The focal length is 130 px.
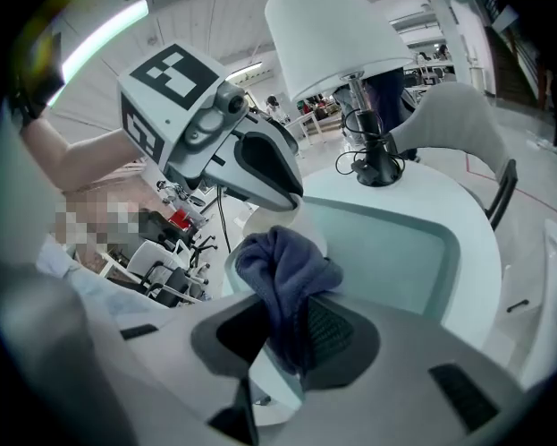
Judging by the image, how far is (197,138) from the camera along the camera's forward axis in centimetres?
8.8

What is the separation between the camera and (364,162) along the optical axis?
0.224 m

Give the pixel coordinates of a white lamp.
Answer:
(339, 38)

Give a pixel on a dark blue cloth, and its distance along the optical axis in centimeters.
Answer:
(279, 273), 9.5 centimeters

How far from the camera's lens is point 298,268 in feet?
0.313

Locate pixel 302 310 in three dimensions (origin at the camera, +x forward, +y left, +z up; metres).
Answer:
(0.085, -0.017, -0.062)

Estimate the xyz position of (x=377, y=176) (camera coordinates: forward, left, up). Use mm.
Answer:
(208, -184, 86)

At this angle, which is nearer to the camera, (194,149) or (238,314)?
(238,314)

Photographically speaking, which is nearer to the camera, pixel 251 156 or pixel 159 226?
pixel 251 156

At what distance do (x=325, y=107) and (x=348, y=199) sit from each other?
522.2 cm

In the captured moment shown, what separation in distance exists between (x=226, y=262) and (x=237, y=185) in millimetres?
232

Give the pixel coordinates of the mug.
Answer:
[297,226]

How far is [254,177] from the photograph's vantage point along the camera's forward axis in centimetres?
12.5

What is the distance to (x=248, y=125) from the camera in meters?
0.122

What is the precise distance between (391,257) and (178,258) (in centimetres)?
164.3

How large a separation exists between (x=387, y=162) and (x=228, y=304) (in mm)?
314

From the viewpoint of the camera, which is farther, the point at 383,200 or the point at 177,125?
the point at 383,200

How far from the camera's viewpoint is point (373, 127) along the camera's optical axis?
0.175 m

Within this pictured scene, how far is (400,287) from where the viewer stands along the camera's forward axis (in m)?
0.105

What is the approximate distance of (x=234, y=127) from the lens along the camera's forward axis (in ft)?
0.368
